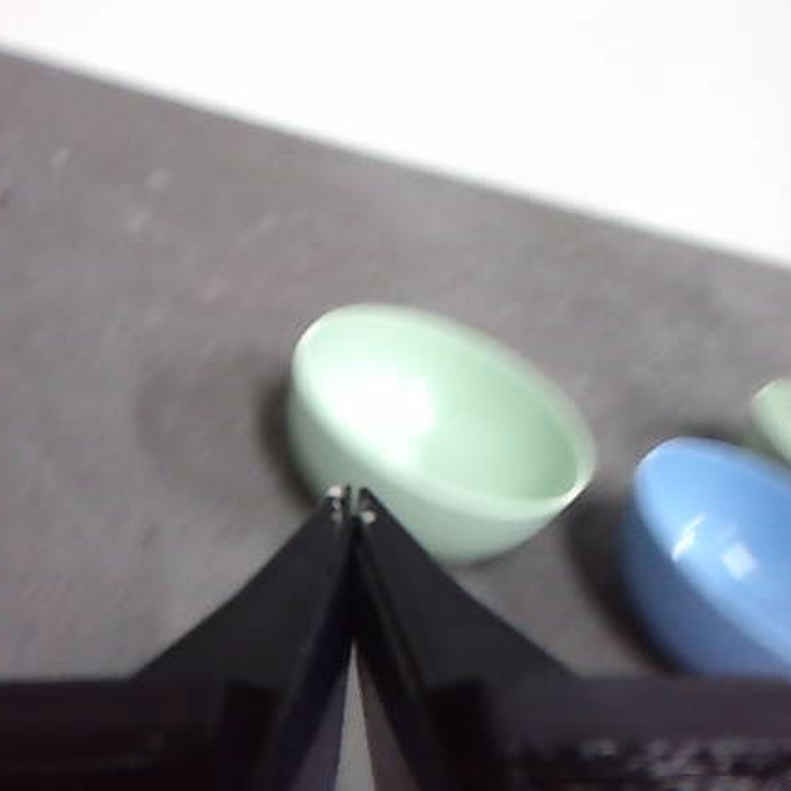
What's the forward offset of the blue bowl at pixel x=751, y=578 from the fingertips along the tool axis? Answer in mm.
240 mm more.
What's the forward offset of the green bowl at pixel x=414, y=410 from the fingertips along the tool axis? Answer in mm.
274 mm more.
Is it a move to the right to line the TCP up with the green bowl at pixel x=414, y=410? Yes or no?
yes
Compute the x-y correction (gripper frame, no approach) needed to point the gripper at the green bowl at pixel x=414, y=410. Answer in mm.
It's 32 mm right and 107 mm down in the gripper's frame.
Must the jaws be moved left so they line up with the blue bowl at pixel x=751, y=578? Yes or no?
no
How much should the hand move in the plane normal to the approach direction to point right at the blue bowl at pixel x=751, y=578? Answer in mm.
The sideways and vertical offset from the gripper's axis to the blue bowl at pixel x=751, y=578 is 200 mm right and 184 mm down.
